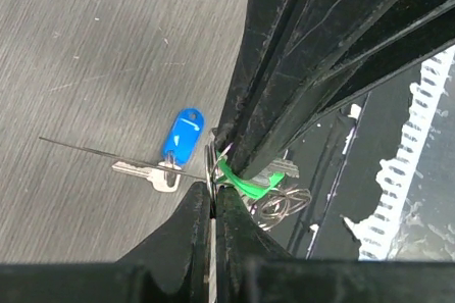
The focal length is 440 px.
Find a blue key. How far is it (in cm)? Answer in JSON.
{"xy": [181, 142], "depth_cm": 35.2}
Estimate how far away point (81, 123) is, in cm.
34.0
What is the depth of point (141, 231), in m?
0.34
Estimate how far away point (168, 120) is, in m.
0.35
